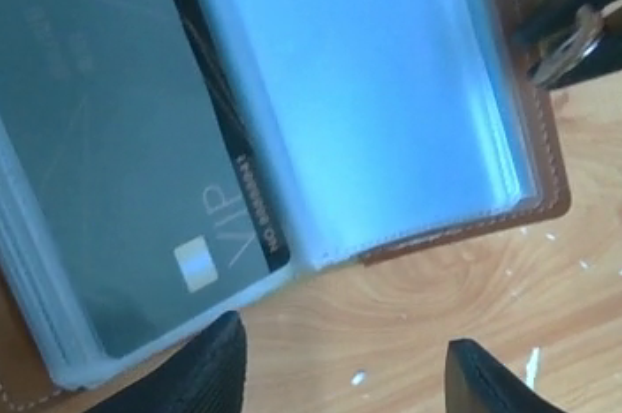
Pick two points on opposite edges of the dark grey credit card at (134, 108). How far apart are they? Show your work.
Real size: about 4.9 cm
Opposite edges: (20, 159), (221, 71)
Size in pixels = sqrt((221 - 20)^2 + (159 - 71)^2) = 219 px
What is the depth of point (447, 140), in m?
0.170
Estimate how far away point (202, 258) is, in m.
0.172
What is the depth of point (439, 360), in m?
0.239
